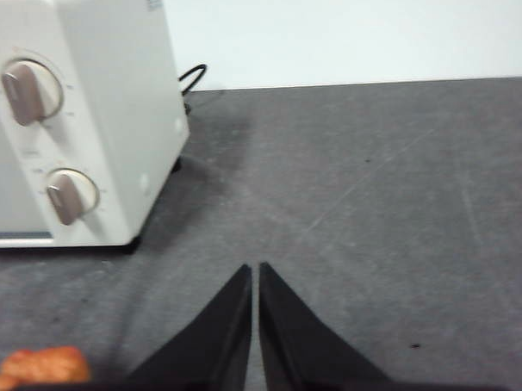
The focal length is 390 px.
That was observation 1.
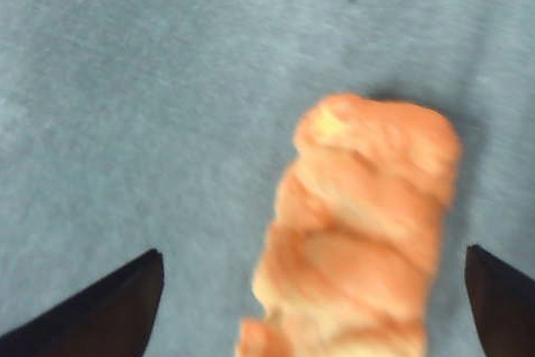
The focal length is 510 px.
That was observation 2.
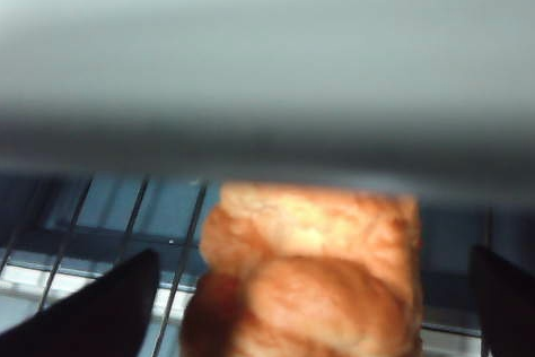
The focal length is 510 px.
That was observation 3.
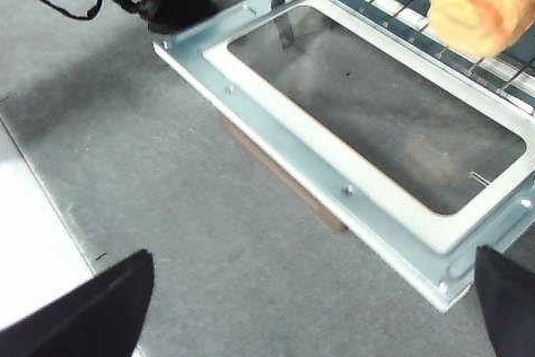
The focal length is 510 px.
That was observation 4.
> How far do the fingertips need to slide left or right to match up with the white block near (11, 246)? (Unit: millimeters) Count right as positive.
-239
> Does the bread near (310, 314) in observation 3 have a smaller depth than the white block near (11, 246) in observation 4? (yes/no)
Yes
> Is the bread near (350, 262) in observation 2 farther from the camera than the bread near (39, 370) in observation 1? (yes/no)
No
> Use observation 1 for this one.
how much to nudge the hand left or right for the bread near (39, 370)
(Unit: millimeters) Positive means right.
-115
